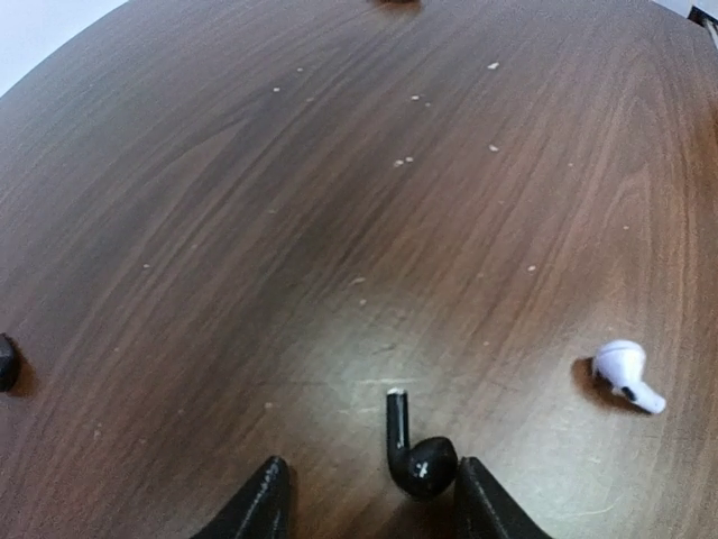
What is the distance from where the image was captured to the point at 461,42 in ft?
0.665

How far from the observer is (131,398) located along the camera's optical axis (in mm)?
110

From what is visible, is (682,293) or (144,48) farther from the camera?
(144,48)

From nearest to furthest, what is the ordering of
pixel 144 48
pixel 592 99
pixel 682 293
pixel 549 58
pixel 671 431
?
pixel 671 431 → pixel 682 293 → pixel 592 99 → pixel 549 58 → pixel 144 48

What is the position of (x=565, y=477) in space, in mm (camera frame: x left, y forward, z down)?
(-59, 92, 58)

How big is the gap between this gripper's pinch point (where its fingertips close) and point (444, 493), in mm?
21

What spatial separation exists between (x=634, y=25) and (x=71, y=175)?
0.464 m

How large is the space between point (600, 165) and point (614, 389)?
10.3 cm

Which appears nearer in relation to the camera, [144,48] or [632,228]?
[632,228]

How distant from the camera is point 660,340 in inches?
4.25

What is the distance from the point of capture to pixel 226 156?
0.162m

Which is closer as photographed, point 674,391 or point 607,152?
point 674,391

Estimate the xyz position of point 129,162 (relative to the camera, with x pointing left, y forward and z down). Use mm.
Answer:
(128, 168, -64)

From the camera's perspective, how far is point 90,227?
0.149 meters

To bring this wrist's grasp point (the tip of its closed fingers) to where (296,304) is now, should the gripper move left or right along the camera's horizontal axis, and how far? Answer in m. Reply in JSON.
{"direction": "left", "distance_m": 0.025}

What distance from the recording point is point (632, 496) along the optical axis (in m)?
0.085

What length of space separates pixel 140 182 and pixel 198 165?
0.107 feet

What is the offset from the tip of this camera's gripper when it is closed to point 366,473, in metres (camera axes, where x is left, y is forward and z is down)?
(0.002, 0.005, 0.001)

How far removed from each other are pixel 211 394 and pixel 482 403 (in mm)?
84

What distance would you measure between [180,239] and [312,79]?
0.115 meters

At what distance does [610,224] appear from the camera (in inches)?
5.20

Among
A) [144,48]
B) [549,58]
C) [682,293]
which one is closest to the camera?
[682,293]

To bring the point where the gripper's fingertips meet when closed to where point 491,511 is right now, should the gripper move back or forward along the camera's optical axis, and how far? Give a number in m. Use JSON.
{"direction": "back", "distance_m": 0.028}

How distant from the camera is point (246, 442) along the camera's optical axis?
10.3 centimetres

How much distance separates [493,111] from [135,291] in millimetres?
180

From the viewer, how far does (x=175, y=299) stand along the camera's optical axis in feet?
0.418

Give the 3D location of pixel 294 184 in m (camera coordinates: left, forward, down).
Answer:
(0.030, 0.149, -0.039)
